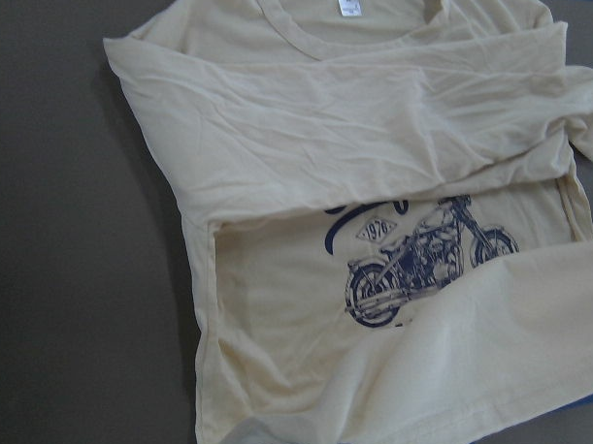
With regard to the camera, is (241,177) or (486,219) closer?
(241,177)

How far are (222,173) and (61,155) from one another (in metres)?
0.114

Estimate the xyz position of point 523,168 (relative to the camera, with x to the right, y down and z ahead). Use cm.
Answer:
(21.5, -5.1, 42.7)

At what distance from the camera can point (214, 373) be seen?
1.049 ft

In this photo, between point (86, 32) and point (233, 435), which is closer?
point (233, 435)

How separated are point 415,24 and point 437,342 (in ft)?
1.025

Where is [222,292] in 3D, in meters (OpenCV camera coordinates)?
(-0.055, 0.052, 0.335)

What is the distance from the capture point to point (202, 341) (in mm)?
323

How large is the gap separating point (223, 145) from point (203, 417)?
0.651ft

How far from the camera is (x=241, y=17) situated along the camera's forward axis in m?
0.373

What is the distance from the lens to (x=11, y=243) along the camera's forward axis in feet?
0.999

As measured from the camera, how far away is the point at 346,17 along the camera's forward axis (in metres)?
0.399

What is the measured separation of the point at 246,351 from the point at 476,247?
22.0 cm

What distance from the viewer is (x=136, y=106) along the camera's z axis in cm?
33.4

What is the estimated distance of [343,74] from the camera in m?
0.388

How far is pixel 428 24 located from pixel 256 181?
0.221 m

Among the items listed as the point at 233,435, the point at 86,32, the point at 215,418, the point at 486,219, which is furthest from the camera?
the point at 486,219

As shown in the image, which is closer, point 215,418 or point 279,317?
point 215,418

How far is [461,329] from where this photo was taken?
22.9 centimetres

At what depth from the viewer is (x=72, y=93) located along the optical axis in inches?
13.05

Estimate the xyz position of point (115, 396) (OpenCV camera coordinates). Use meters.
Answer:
(-0.124, 0.119, 0.306)

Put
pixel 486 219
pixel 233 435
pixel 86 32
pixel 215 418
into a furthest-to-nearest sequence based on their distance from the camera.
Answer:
pixel 486 219, pixel 86 32, pixel 215 418, pixel 233 435

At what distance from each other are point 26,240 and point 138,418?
14.4 cm
